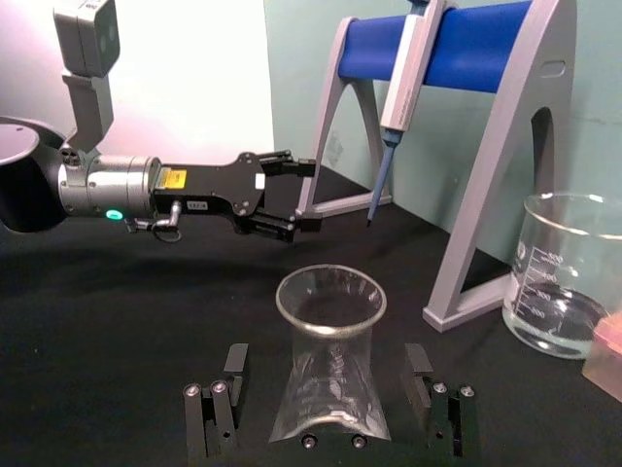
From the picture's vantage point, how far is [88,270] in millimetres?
462

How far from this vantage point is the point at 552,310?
30.6cm

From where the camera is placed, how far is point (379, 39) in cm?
43.3

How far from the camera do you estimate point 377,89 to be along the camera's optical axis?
22.47 inches

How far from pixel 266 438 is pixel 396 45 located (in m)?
0.392

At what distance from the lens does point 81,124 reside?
281 mm

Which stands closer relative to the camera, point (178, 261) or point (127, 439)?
point (127, 439)

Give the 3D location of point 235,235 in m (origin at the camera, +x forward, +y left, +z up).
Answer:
(0.539, 0.102, -0.003)

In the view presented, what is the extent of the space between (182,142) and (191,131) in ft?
0.129

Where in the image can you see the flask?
(330,390)

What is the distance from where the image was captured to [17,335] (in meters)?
0.362

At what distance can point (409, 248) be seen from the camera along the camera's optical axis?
19.47 inches

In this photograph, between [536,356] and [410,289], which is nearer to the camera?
[536,356]

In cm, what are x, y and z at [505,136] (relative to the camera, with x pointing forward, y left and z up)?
(29.0, -15.0, 7.4)

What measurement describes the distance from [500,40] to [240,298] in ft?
1.089

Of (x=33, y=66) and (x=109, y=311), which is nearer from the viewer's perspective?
(x=109, y=311)

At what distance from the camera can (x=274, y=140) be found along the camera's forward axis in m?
1.100

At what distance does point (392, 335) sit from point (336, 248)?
0.171 meters
